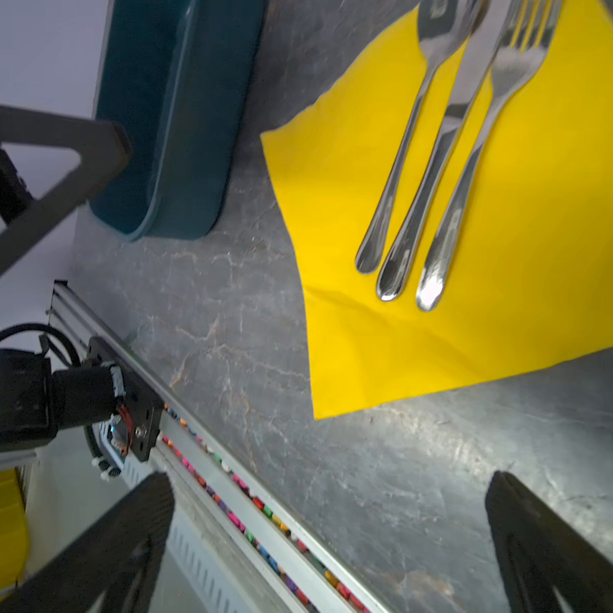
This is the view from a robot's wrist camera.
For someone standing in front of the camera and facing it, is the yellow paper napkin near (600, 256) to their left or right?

left

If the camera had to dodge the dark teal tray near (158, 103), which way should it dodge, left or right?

right

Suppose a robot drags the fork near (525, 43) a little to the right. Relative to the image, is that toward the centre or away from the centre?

away from the centre

